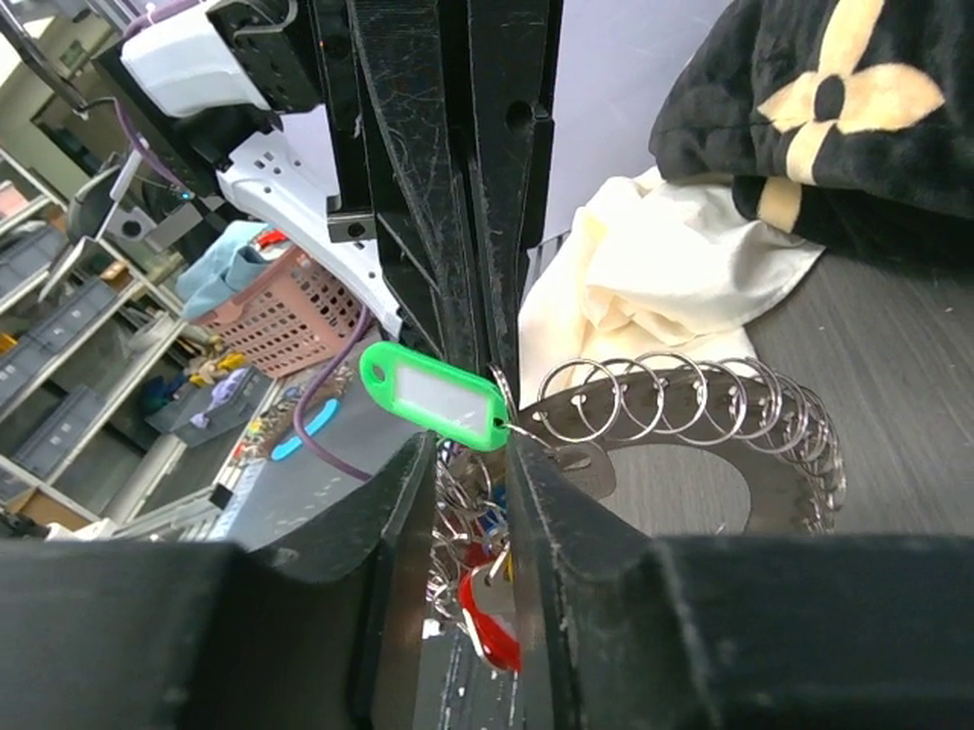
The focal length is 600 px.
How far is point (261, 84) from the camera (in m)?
0.315
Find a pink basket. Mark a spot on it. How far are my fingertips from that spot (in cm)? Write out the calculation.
Where the fingertips would meet: at (470, 443), depth: about 14.9 cm
Pink basket: at (292, 320), depth: about 90.2 cm
Ahead = object depth - fingertip depth = 90.2 - 14.9 = 75.3 cm
Right of the fingertips: about -27.8 cm
Down from the fingertips: about -9.6 cm
Straight-line distance = sqrt(ahead^2 + right^2 + down^2) = sqrt(75.3^2 + (-27.8)^2 + (-9.6)^2) = 80.8 cm
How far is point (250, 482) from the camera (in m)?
0.811
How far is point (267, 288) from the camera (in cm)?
86.4
